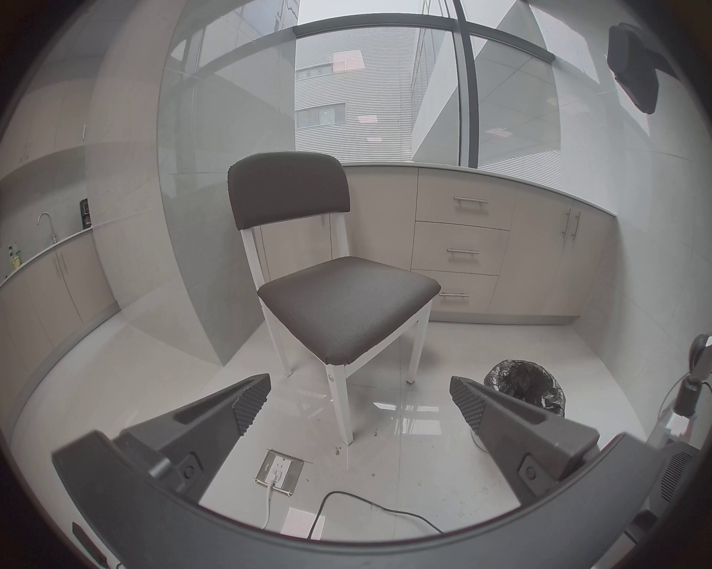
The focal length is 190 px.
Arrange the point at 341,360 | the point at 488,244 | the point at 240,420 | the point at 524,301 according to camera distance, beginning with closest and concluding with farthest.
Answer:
the point at 240,420, the point at 341,360, the point at 488,244, the point at 524,301

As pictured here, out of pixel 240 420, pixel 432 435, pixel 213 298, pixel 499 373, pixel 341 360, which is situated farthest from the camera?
pixel 213 298

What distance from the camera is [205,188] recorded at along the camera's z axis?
0.566 metres

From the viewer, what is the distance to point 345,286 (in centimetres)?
47.5

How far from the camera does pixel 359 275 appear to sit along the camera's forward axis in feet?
1.739

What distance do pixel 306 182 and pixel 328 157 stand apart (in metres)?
0.134

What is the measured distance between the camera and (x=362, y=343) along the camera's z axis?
311 millimetres

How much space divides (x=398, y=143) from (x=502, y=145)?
713 millimetres

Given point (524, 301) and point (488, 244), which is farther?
point (524, 301)

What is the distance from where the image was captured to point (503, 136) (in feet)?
2.855

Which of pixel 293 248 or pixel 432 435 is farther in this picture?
pixel 293 248

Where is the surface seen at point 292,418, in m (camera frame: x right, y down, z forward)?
(-0.221, 0.465, 0.566)

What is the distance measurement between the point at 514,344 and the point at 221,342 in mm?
1447

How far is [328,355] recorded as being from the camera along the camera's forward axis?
290 mm

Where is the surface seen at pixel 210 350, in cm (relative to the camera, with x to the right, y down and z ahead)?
(-62.7, 28.7, 68.0)

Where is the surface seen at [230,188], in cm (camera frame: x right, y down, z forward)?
(-31.0, -23.7, 39.0)

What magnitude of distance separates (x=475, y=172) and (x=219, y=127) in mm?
1064

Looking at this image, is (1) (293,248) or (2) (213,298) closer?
(2) (213,298)

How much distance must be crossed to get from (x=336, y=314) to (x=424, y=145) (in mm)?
1254

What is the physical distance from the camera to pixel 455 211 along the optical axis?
0.728 meters

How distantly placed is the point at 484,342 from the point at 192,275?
134.6 centimetres

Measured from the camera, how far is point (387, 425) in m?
0.550

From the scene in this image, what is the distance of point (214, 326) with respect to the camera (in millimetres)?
680
